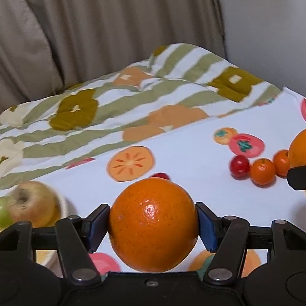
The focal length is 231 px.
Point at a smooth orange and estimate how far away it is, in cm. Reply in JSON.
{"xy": [153, 224], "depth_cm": 11.8}
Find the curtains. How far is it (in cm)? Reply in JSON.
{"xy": [32, 19], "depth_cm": 89.1}
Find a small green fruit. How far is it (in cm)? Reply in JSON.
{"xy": [1, 215], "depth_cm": 29.5}
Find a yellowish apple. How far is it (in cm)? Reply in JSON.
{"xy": [32, 203], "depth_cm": 27.9}
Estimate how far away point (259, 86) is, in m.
0.734
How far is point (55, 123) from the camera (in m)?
0.950
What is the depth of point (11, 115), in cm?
114.9
